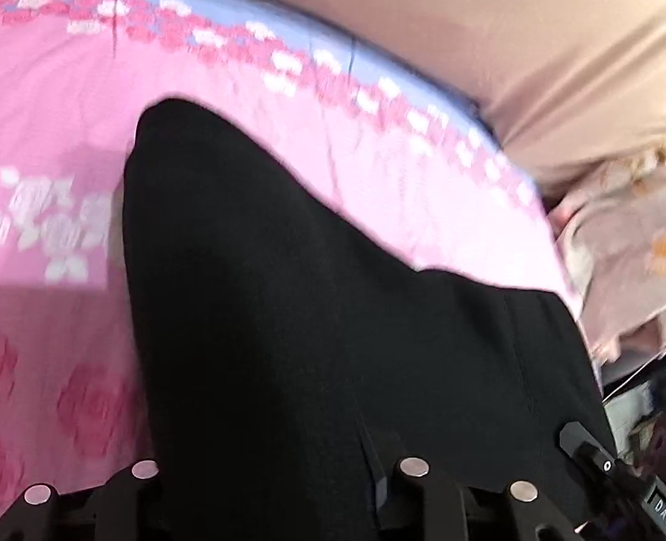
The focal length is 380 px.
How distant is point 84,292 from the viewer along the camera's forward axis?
136 mm

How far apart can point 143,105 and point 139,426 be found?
0.653ft

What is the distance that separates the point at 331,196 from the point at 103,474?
22.6 cm

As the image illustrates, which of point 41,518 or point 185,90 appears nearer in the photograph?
point 41,518

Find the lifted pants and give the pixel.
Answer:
[281, 301]

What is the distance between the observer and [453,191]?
1.366 ft

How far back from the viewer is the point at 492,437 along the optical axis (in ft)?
0.53

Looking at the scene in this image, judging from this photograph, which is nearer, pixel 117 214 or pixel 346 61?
pixel 117 214

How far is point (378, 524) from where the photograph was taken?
0.06m

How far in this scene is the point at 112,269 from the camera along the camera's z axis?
149 millimetres

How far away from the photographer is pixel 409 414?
158mm

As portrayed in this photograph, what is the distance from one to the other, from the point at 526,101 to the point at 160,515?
2.195 ft

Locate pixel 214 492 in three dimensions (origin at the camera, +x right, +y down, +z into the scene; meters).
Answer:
(-0.023, 0.045, 0.064)

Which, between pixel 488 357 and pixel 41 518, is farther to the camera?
pixel 488 357

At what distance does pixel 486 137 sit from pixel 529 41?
22.8 centimetres

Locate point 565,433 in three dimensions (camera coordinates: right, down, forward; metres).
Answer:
(0.135, 0.086, 0.165)

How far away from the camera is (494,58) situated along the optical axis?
43.5cm

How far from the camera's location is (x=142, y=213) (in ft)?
0.40
